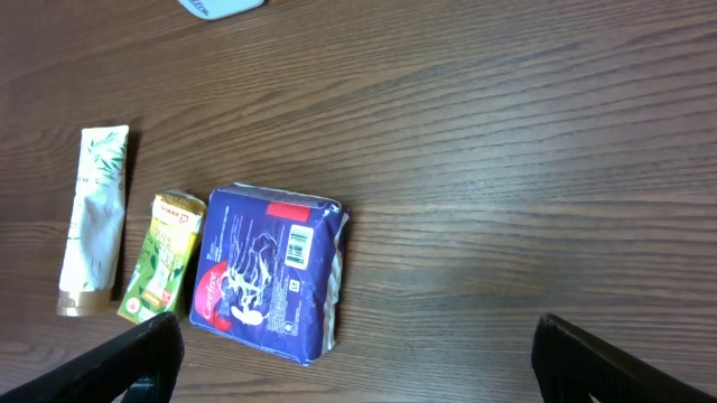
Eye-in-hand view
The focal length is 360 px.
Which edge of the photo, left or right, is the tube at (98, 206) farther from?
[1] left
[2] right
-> [2] right
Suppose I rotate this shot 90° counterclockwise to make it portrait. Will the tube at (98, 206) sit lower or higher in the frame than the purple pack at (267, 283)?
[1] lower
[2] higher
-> [1] lower
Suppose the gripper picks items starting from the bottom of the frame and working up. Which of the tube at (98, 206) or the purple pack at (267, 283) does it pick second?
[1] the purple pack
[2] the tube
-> [2] the tube
